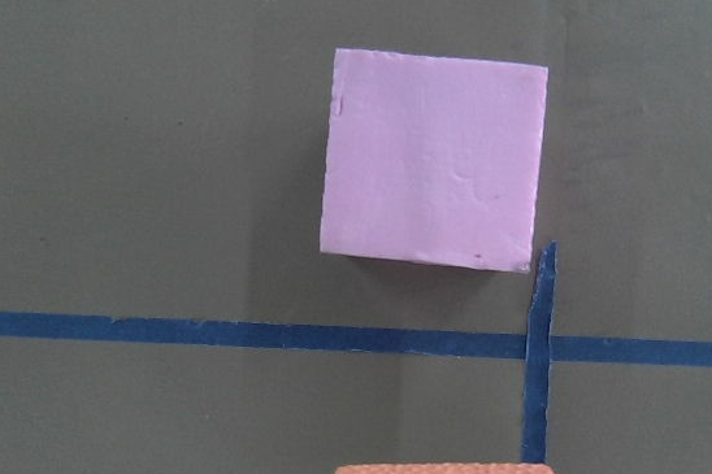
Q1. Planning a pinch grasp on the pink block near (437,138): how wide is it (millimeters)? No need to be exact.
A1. About 62mm.

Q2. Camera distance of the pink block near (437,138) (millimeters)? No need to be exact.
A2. About 175mm.

